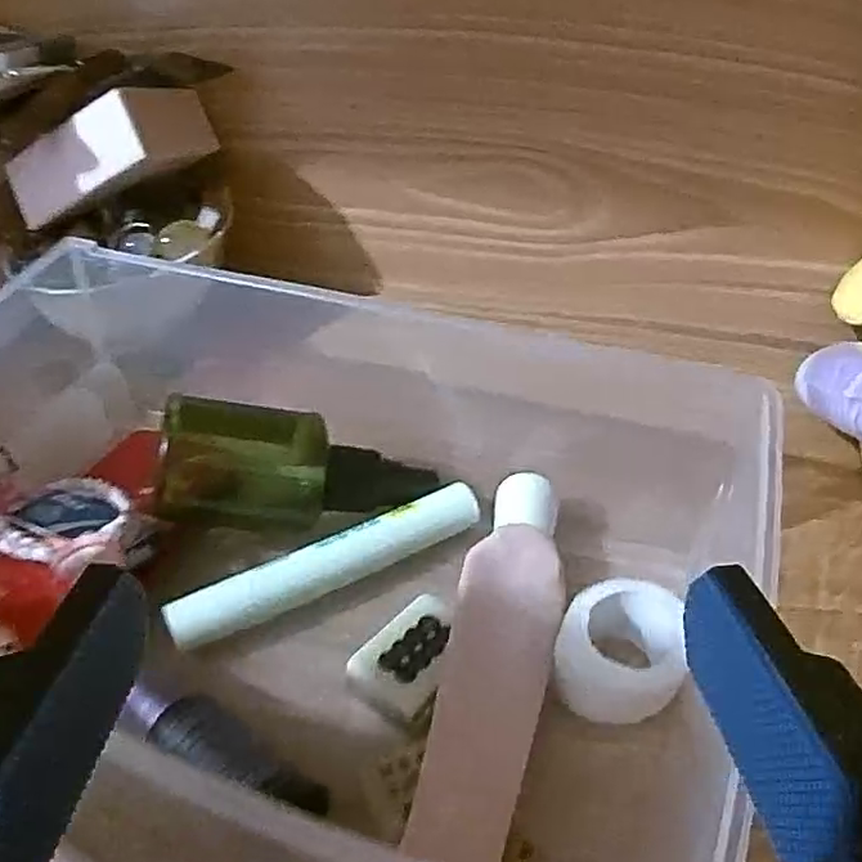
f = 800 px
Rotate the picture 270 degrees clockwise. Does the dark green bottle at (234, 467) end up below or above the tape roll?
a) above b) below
b)

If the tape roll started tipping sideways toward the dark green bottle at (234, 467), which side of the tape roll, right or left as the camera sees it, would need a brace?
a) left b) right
a)

